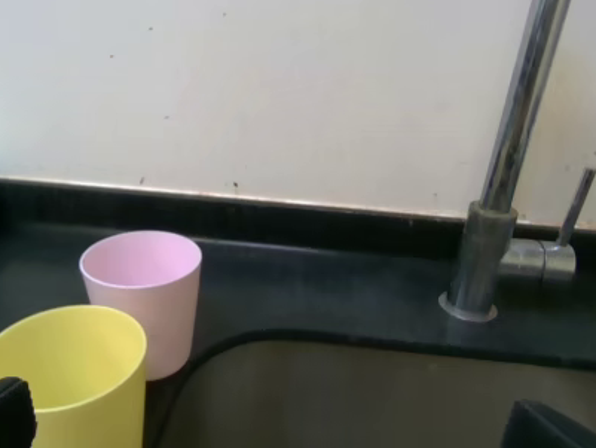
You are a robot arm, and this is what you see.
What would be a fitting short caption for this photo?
Pastel cups beside a sink
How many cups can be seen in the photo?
Two cups
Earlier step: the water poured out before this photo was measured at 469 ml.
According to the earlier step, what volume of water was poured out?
469 ml
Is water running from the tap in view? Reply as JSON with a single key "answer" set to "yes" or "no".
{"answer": "no"}
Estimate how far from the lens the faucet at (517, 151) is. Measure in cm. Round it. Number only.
37
